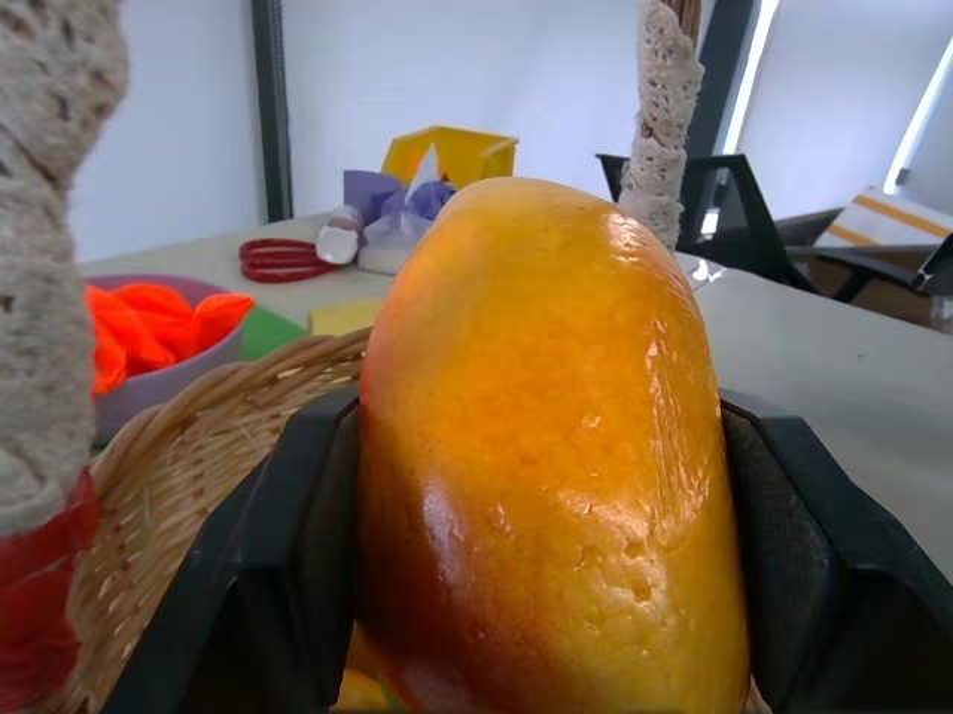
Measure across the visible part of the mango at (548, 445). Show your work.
Actual size ≈ 4.9 cm
Endpoints: (361, 445), (724, 445)
Size in pixels = 724 - 361 = 363 px
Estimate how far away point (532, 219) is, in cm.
9.0
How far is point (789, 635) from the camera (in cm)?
6.4
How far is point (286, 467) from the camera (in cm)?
6.9
